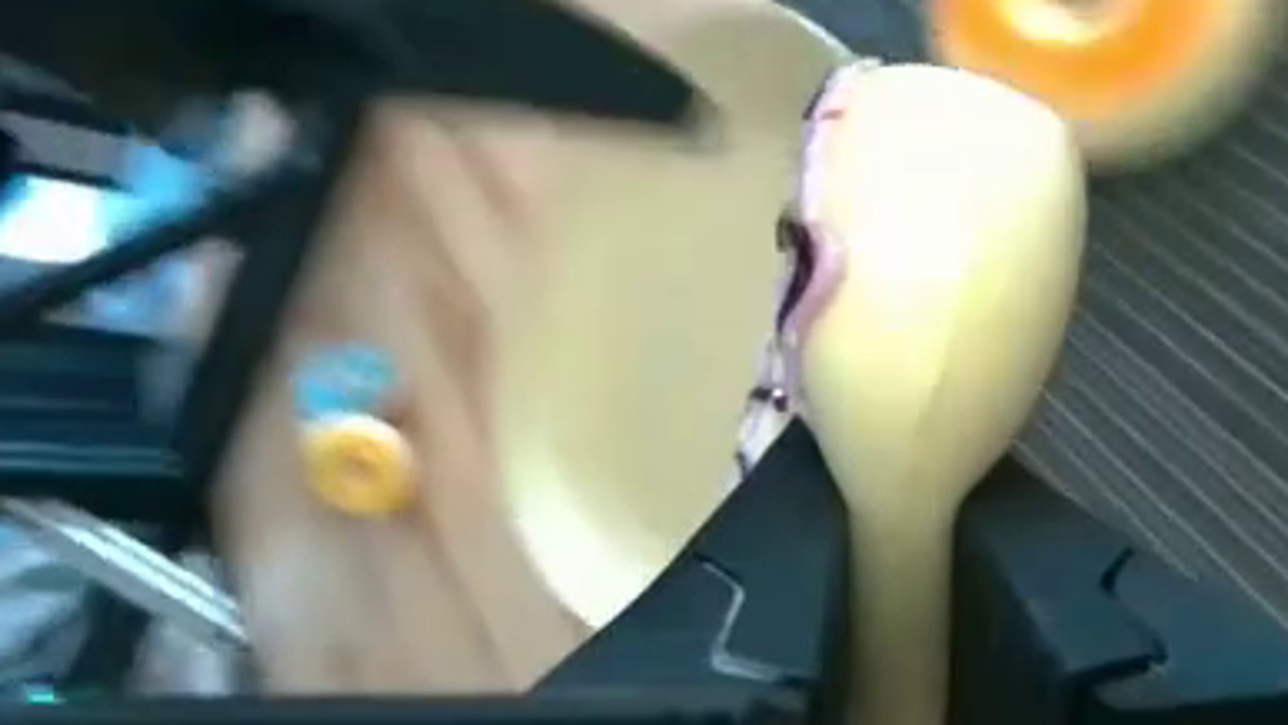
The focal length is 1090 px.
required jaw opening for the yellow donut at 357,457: 50 millimetres
